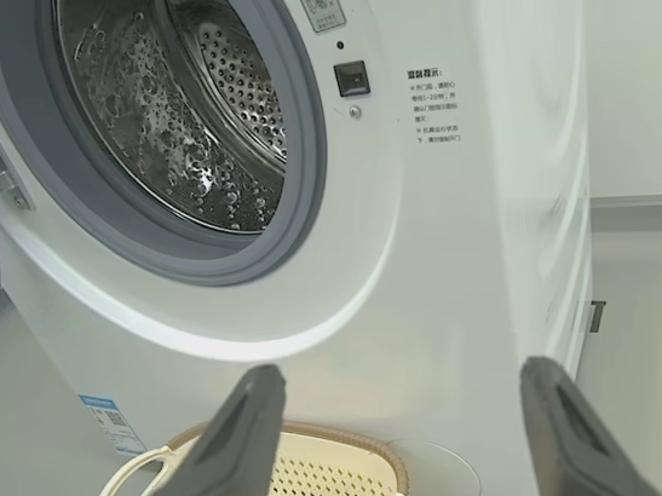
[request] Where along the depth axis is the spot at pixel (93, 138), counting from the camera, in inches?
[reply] Close to 24in.
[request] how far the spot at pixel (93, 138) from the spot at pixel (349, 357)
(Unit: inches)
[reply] About 12in apart.
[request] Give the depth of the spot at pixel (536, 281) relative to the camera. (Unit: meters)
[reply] 0.48m, roughly.
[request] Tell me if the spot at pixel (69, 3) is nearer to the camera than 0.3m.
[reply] no
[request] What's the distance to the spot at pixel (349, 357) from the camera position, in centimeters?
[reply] Roughly 53cm.
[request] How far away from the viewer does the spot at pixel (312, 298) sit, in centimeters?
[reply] About 54cm from the camera.
